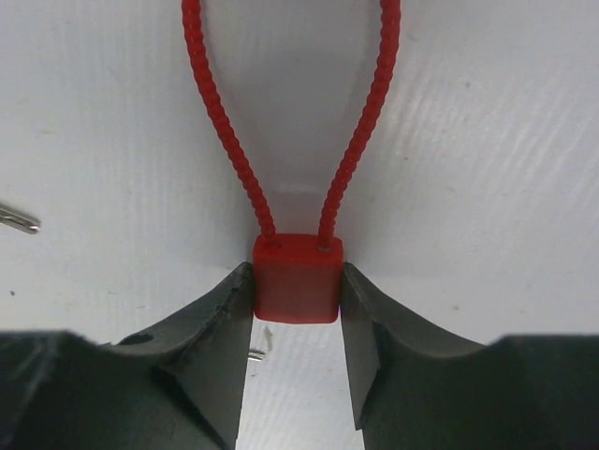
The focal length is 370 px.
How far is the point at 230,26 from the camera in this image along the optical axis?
0.364 feet

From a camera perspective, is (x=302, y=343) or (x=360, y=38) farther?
(x=302, y=343)

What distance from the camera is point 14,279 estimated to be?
16.2 centimetres

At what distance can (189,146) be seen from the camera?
0.425ft

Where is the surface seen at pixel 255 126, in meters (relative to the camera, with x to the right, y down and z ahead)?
(-0.016, -0.035, 0.125)

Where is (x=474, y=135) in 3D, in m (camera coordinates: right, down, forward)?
(0.060, -0.031, 0.124)

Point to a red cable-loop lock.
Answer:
(298, 277)

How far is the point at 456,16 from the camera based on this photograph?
4.23 inches

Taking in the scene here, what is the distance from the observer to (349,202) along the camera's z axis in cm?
13.8

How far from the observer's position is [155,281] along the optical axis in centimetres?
15.9

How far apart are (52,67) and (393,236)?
0.437 feet

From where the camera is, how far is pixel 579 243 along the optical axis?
142mm

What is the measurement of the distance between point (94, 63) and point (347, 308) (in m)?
0.117

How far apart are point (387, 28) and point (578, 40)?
0.058 m

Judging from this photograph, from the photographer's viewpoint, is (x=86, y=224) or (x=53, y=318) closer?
(x=86, y=224)

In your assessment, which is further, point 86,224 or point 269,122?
point 86,224

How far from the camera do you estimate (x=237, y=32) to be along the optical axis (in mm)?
112

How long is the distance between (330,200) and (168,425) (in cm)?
8.7
